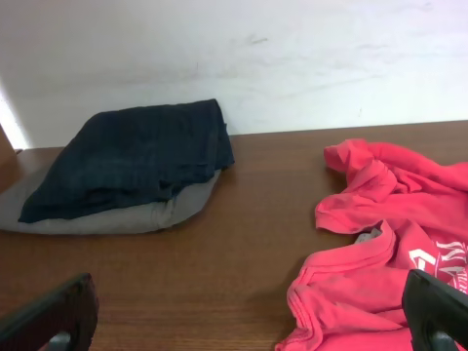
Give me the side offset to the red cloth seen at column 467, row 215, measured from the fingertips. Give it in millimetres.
right by 243
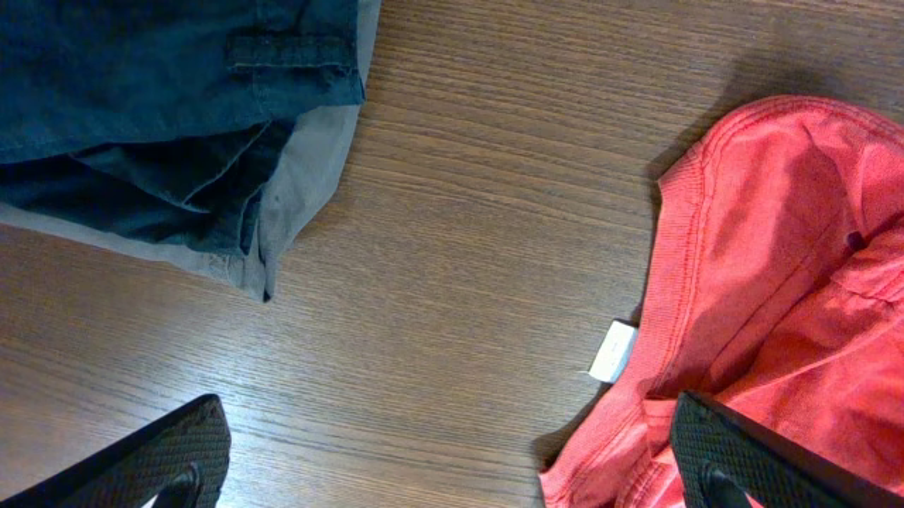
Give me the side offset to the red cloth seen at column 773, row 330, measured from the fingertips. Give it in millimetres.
right by 156
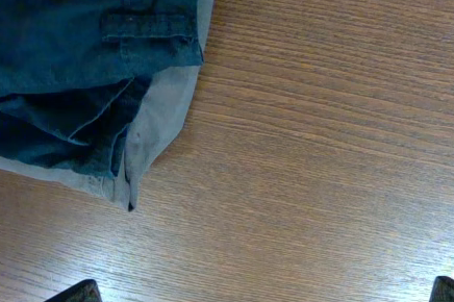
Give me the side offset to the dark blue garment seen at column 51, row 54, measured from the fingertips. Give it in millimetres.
left by 110
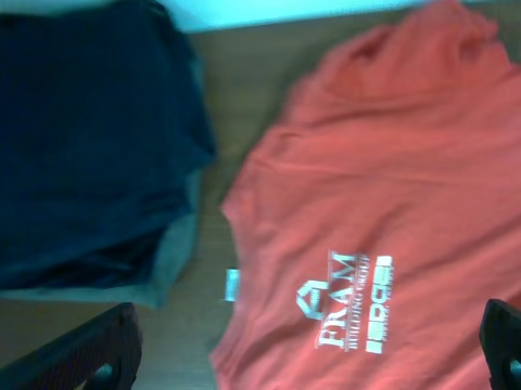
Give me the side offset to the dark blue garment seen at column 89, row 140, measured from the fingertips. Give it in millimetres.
left by 227
